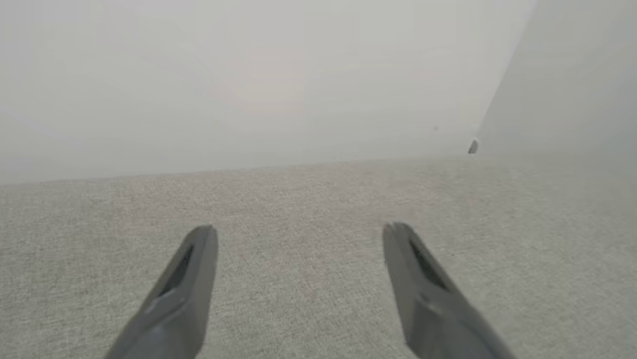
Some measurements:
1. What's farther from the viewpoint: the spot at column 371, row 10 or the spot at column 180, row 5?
The spot at column 371, row 10
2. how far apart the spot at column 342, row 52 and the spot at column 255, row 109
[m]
Approx. 0.13 m
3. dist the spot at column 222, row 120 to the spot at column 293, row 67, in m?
Approx. 0.10 m
